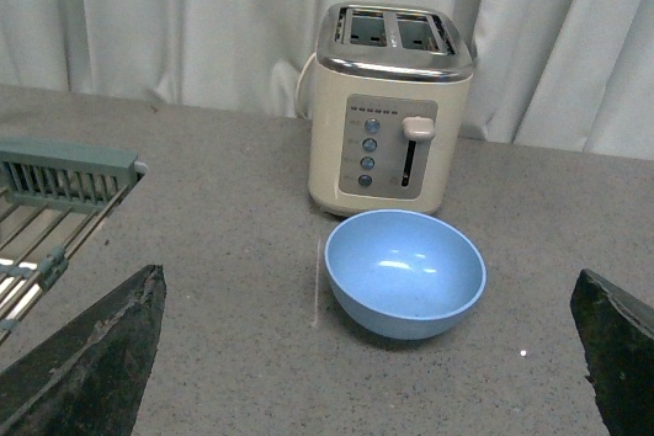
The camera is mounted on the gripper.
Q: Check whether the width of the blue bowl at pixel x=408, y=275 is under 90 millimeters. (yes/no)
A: no
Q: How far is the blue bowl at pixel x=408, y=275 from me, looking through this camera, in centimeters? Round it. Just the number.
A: 47
